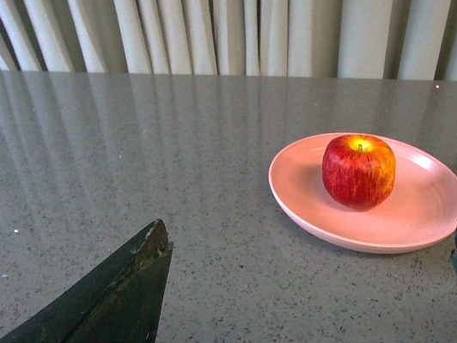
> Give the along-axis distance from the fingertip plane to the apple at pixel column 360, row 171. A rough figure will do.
18 centimetres.
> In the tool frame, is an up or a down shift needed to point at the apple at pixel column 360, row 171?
Down.
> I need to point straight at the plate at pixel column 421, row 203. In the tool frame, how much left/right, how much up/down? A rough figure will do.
Right 14 centimetres; down 15 centimetres.
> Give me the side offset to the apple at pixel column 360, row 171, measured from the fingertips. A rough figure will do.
Right 7 centimetres.
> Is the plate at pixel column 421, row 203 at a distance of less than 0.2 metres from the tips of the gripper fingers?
No.
